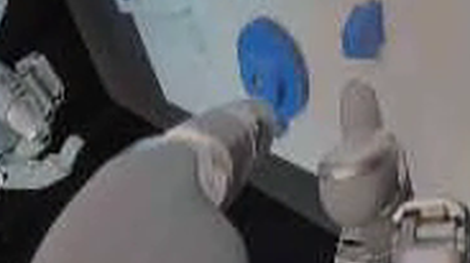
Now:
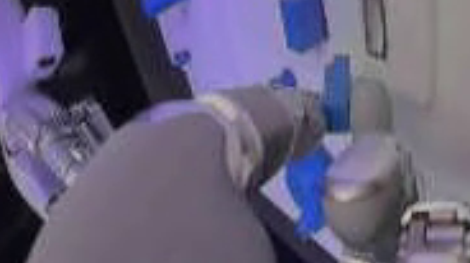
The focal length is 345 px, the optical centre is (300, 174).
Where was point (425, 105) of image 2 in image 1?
out of view
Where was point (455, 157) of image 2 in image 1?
out of view
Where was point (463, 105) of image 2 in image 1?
out of view
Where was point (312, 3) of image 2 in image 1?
out of view
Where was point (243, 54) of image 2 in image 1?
out of view
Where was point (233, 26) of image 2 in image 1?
out of view
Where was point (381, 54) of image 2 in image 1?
out of view
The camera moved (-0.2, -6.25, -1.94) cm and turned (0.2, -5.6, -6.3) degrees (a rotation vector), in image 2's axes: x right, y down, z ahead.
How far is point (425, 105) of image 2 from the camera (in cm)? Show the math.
Match in image 1: out of view, so can't triangulate
Depth by eye ≈ 14.7 cm
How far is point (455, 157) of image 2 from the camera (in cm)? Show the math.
Match in image 1: out of view, so can't triangulate
Depth by eye ≈ 14.7 cm
